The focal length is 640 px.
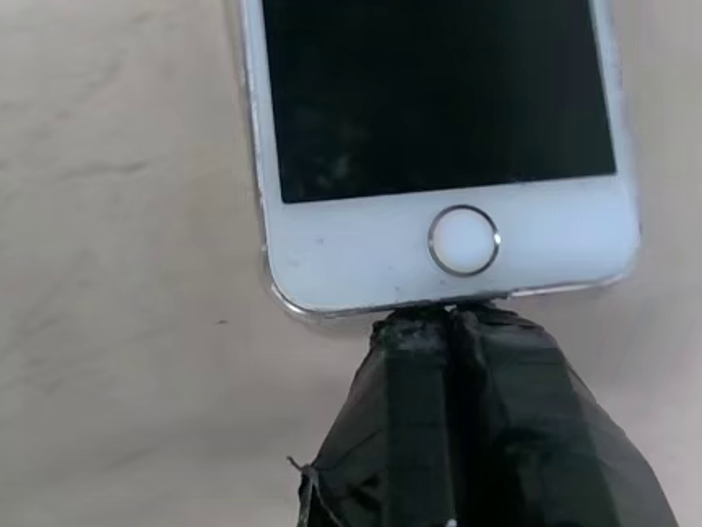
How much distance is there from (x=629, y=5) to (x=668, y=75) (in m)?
0.014

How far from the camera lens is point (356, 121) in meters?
0.099

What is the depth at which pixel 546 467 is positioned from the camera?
0.059 meters

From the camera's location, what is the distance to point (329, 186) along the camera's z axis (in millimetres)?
99

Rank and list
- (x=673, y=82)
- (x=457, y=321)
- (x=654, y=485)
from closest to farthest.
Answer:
(x=654, y=485) → (x=457, y=321) → (x=673, y=82)

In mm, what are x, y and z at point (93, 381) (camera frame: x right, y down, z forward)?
(-41, 19, 104)

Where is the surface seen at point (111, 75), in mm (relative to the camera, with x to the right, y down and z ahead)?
(-38, -30, 103)

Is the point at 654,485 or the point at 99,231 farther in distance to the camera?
the point at 99,231

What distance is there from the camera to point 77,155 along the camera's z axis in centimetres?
10.3

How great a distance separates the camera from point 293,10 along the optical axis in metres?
0.101

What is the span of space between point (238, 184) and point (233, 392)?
0.110 feet

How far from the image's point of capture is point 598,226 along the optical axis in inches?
4.06

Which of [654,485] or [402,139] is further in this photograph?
[402,139]

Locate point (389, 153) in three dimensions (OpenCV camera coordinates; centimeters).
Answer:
(0.6, -1.7, 9.9)

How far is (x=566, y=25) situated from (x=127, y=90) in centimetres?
7.2

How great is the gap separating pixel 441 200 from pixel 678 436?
0.210ft

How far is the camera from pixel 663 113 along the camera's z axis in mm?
109

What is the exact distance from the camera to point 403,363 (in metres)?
0.073

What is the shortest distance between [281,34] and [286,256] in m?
0.035

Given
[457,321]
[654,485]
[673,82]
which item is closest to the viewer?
[654,485]

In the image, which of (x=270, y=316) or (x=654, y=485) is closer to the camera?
(x=654, y=485)

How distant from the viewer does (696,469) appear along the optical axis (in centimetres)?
11.5
